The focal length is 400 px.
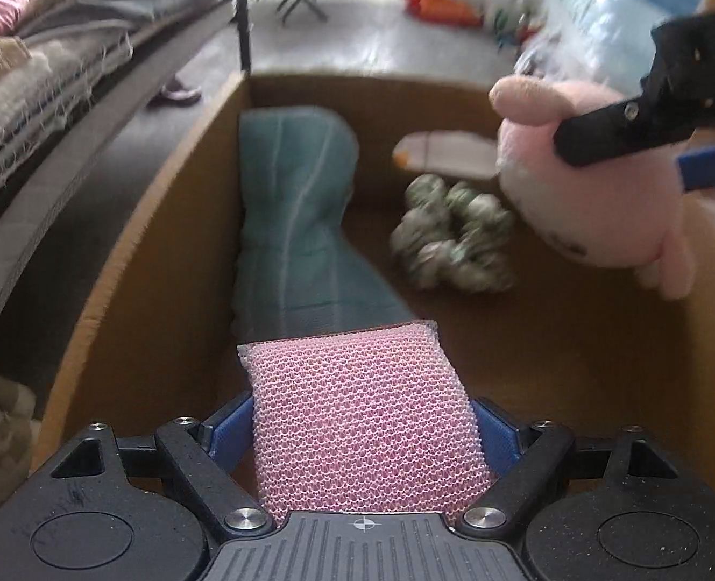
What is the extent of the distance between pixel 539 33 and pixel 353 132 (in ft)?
6.114

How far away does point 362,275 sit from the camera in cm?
22.4

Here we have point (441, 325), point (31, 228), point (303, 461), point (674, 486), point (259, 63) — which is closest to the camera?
point (674, 486)

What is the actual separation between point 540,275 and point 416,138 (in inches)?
5.07

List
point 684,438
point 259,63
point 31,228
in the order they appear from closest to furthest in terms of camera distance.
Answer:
point 684,438, point 31,228, point 259,63

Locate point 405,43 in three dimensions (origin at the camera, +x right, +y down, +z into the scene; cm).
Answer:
(19.7, -105.6, 148.5)

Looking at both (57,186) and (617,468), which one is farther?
(57,186)

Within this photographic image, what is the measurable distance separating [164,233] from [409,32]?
1.887m

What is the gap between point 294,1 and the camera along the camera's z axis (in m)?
1.568

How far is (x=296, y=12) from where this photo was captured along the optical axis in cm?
166.9

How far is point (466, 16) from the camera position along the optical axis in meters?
1.682

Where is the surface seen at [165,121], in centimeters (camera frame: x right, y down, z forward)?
(-57.9, -51.4, 104.7)

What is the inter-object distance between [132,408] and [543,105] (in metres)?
0.177

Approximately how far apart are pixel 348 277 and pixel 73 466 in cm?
16.2

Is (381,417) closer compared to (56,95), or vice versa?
(381,417)

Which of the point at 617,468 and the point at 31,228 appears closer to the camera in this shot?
the point at 617,468

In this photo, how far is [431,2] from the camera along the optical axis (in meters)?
1.672

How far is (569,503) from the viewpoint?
0.192 ft

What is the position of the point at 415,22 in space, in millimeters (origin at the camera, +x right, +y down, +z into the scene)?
(276, -1338, 1678)

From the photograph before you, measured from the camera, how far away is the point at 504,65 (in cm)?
144.6

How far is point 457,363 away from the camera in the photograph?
0.226 m

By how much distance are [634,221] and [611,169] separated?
0.022m

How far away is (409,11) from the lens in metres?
1.799
